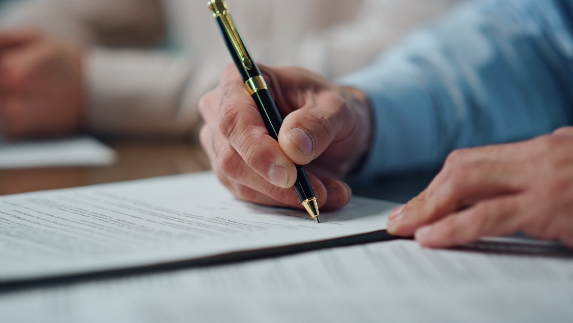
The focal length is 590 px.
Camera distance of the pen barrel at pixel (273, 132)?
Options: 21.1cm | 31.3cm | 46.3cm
31.3cm
